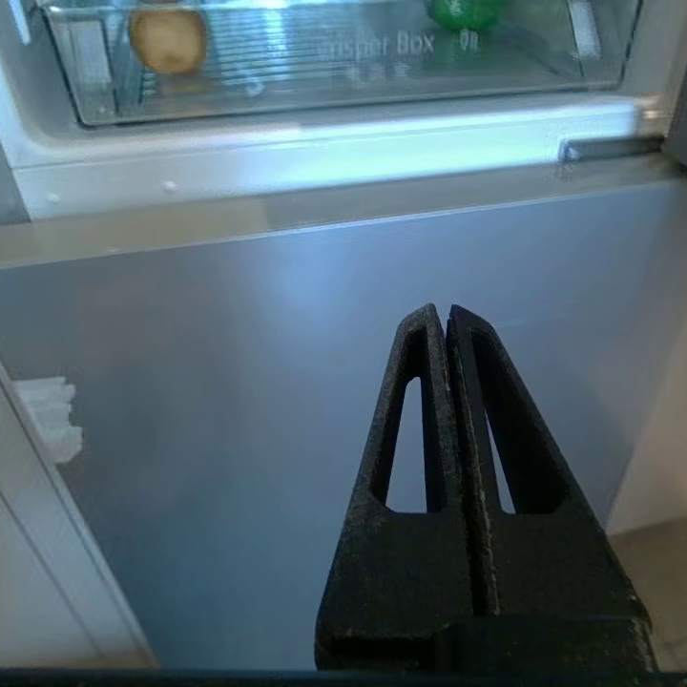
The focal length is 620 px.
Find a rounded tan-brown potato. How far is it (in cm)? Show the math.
Pixel: (166, 30)
Edge pixels: (131, 42), (206, 40)
Size in the image = √((206 − 131)² + (42 − 40)²) = 75 px
True size ≈ 5.8 cm
Distance = focal length × true size / size in the image = 620 × 5.8 / 75 = 47.9 cm
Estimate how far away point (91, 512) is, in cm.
56.8
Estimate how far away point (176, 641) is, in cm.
73.5
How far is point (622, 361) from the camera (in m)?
0.63
